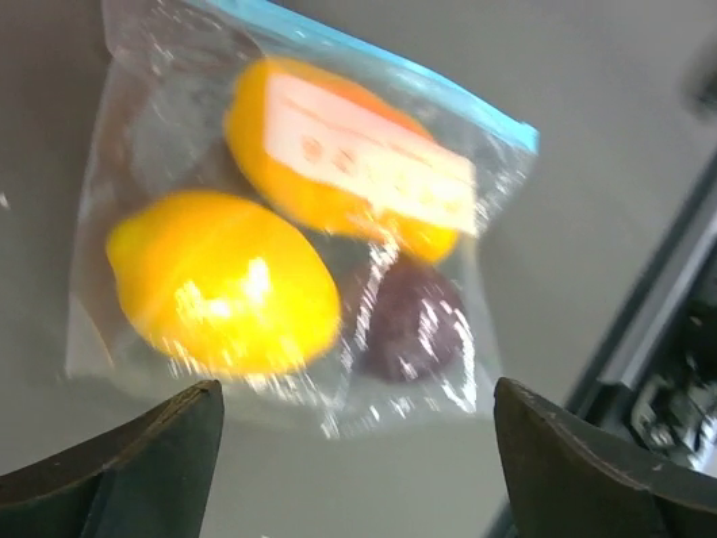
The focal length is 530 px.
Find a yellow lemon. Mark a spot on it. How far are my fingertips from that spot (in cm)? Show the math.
Where the fingertips would meet: pixel (356, 393), depth ≈ 14.9 cm
Yellow lemon: pixel (222, 284), depth ≈ 17.7 cm
Ahead = object depth − fingertip depth = 17.7 − 14.9 = 2.8 cm
Right of the fingertips ≈ -4.5 cm
Down from the fingertips ≈ -3.3 cm
Distance = √(ahead² + right² + down²) = √(2.8² + (-4.5)² + (-3.3)²) = 6.2 cm
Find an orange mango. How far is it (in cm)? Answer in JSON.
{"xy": [340, 154], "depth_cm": 20.0}
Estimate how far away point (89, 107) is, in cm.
20.8
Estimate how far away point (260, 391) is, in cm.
24.7
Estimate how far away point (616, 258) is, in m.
0.375
